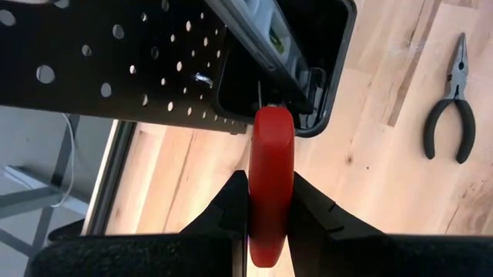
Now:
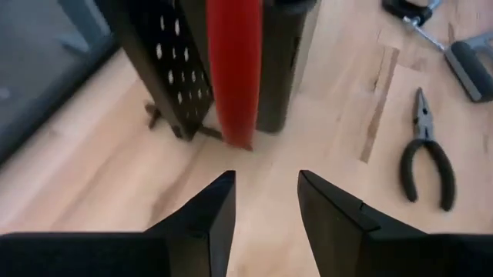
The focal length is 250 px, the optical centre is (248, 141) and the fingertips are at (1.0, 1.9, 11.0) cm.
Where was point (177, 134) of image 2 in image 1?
[231, 133]
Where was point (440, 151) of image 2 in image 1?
[467, 108]
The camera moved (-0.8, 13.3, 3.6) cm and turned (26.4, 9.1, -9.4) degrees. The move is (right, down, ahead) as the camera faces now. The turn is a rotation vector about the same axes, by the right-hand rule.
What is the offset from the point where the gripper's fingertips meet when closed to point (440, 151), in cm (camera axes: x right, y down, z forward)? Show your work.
In image 1: (467, 108)
Lens distortion: small
With the camera's turn undone = (467, 108) rotated by (-26.4, -9.1, 9.4) degrees = (411, 256)
Shift in y = 256 - 151 = 105 px
Pixels from centre = 256 - 141 = 115 px
Depth = (focal length × move down - pixels from centre × move ahead) / shift = (250 × 13.3 - 115 × 3.6) / 105 = (3325 - 414) / 105 = 2911 / 105 = 27.7 cm
Right of the camera ≈ 21.5 cm
Down from the camera ≈ 1.1 cm
From the fingertips = (right, down, depth) - fingertips = (21.5, 1.1, 27.7) - (1.0, 1.9, 11.0) = (20.5, -0.8, 16.7) cm
Between the fingers? no
